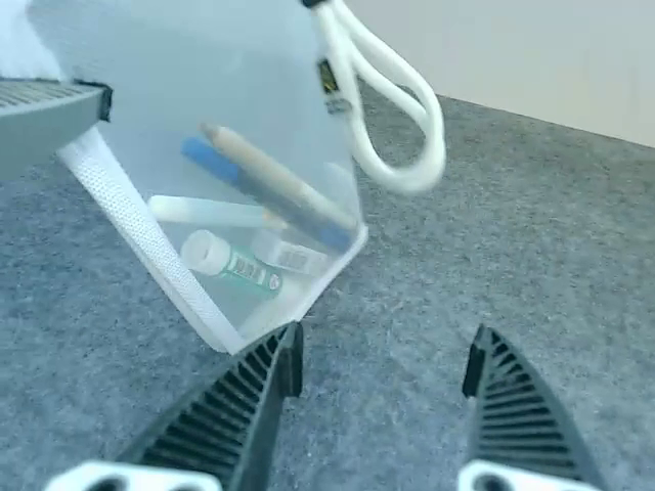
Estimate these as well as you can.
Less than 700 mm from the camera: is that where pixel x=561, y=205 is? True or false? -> True
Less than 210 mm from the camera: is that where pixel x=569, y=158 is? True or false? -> False
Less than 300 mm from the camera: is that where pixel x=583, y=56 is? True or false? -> False
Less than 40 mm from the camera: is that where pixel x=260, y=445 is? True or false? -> False
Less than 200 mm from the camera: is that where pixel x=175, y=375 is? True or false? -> False
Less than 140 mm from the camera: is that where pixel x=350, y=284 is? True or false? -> False
